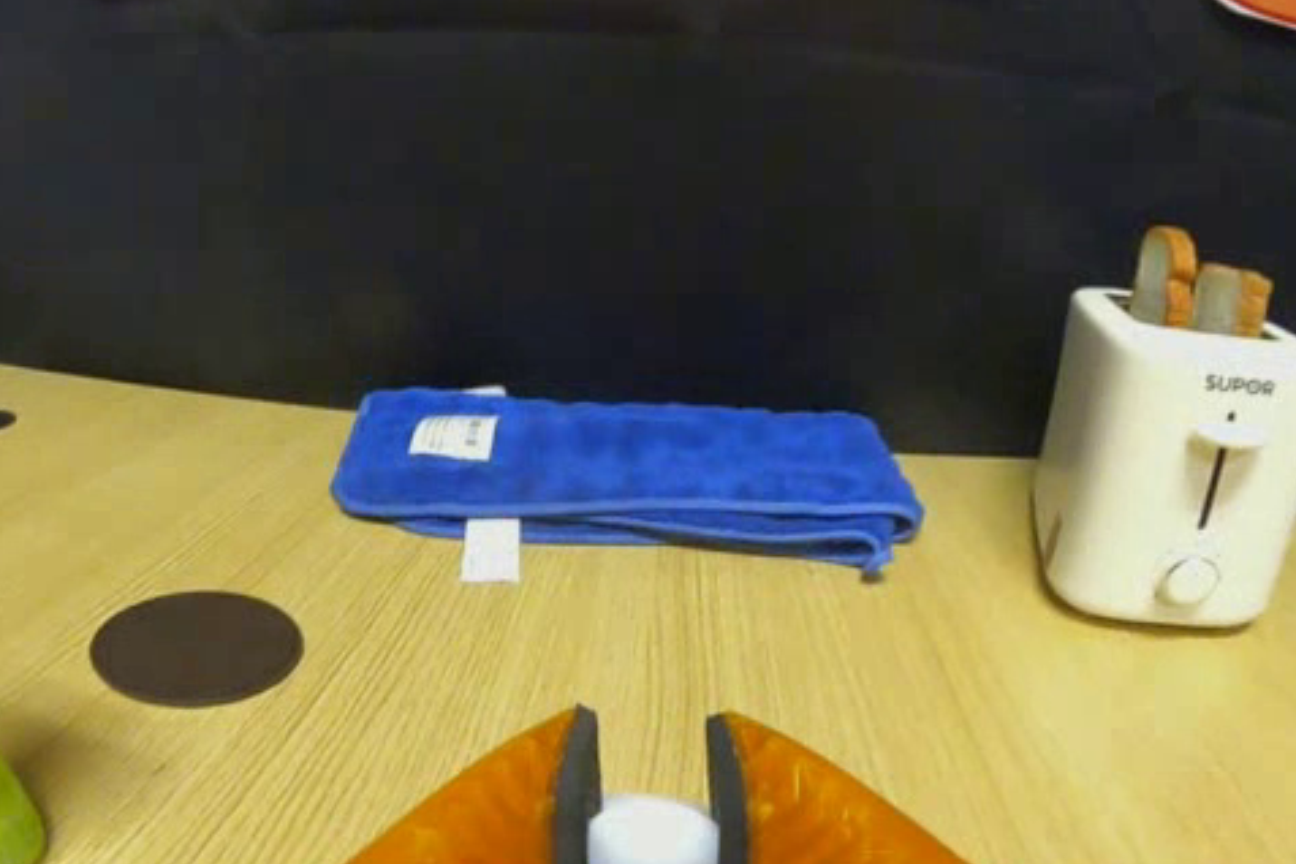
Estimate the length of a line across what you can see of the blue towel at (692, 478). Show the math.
Real size ≈ 38.2 cm
Endpoints: (347, 448), (918, 499)
Size in the image = √((918 - 347)² + (499 - 448)²) = 573 px
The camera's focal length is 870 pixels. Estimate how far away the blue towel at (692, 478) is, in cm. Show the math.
Depth = focal length × real size / size in the image = 870 × 38.2 / 573 = 58.0 cm
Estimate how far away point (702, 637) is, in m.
0.399
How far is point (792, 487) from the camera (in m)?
0.531
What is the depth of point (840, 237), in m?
0.607
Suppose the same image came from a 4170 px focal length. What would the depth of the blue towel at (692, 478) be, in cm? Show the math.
Depth = focal length × real size / size in the image = 4170 × 38.2 / 573 = 278.0 cm
